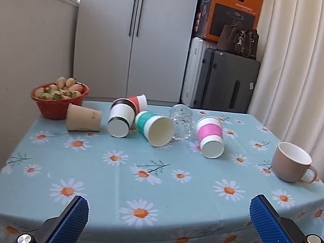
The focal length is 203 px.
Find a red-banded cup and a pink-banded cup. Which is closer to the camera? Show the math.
Red-banded cup: at (138, 100), depth: about 56.5 cm
Pink-banded cup: at (209, 135), depth: about 46.4 cm
Comparison: 46.4 < 56.5
Answer: pink-banded cup
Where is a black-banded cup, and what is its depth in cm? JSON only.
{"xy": [121, 118], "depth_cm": 46.9}
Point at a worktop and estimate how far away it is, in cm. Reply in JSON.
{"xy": [111, 184], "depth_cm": 34.8}
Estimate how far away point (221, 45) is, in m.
1.35
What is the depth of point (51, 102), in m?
0.45
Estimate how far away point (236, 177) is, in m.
0.43
